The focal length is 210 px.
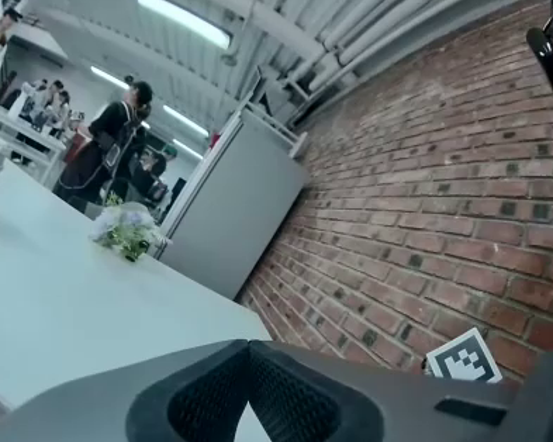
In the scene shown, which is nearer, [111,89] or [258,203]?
[258,203]

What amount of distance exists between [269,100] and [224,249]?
2121 mm

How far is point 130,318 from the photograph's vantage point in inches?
11.38

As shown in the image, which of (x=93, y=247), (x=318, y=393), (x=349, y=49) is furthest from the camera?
(x=349, y=49)

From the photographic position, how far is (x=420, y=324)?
1.414ft

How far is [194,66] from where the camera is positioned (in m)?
2.933

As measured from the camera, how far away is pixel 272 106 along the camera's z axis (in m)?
2.541

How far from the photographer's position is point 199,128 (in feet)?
13.159

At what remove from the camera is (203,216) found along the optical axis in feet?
3.529

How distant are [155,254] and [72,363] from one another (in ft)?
3.070

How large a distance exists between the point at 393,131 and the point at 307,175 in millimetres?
537

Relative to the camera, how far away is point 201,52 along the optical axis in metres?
2.550

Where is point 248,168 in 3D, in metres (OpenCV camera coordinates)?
(-0.151, -0.293, 1.152)

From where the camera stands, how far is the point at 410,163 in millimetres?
750

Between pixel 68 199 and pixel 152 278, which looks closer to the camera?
pixel 152 278

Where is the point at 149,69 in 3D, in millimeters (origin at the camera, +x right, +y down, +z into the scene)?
(-2357, -3040, 3247)

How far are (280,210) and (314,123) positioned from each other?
4.536 ft

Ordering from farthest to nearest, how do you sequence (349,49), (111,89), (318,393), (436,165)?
(111,89), (349,49), (436,165), (318,393)

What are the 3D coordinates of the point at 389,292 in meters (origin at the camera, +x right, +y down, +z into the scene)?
(0.319, 0.193, 0.554)

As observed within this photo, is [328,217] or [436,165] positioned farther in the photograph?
[328,217]

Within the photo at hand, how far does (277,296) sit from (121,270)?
718mm

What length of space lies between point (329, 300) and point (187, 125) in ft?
14.220

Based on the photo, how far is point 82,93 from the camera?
3.202m
